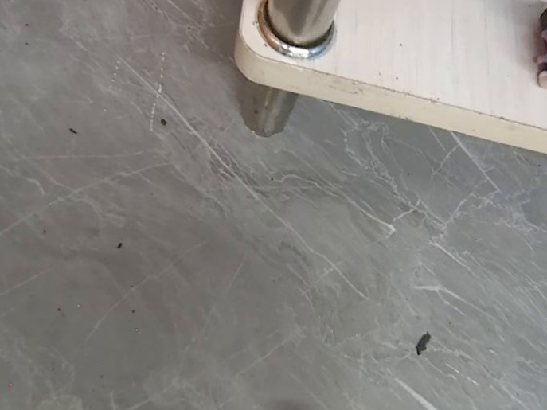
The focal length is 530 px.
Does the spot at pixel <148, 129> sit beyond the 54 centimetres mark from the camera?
no
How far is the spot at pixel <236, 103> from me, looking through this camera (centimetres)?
approx. 26.4 centimetres
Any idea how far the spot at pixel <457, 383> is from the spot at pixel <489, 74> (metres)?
approx. 0.130 metres
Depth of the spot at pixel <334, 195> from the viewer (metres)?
approx. 0.258 metres
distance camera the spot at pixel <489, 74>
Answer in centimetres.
approx. 21.9 centimetres
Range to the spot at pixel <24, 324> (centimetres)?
approx. 21.4 centimetres
